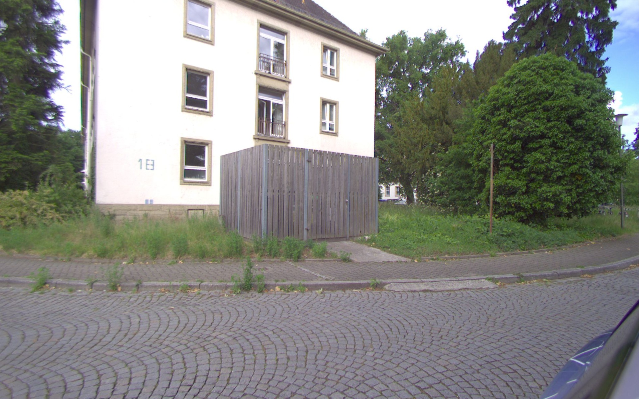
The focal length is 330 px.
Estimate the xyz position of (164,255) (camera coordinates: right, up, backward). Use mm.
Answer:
(-3402, -1298, -7459)

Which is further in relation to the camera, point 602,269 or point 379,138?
point 379,138

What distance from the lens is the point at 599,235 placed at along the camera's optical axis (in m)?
12.6

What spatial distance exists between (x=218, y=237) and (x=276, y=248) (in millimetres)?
2329

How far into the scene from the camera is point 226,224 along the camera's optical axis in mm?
10394

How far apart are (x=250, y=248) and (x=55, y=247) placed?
186 inches

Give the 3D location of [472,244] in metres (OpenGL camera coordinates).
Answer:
(4.16, -1.24, -8.75)

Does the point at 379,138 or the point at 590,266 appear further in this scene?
the point at 379,138

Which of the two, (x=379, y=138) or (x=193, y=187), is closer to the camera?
(x=193, y=187)

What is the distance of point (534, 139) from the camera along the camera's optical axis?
12249mm

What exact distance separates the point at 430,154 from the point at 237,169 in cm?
1720

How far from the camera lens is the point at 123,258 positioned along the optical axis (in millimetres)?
7433

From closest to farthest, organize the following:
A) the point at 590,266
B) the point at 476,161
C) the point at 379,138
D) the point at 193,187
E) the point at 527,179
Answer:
the point at 590,266 → the point at 527,179 → the point at 476,161 → the point at 193,187 → the point at 379,138

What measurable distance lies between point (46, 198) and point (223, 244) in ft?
25.9

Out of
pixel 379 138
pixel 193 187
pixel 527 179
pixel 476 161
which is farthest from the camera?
pixel 379 138

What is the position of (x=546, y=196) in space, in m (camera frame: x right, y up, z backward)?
(8.44, -0.02, -12.02)

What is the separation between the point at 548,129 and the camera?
11.8 meters

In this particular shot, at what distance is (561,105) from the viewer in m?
11.6

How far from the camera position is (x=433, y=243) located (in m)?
8.72

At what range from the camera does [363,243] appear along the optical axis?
940cm

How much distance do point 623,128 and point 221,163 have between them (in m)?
15.7

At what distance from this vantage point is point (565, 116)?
11.6 metres

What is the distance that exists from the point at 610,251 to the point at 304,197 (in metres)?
9.02
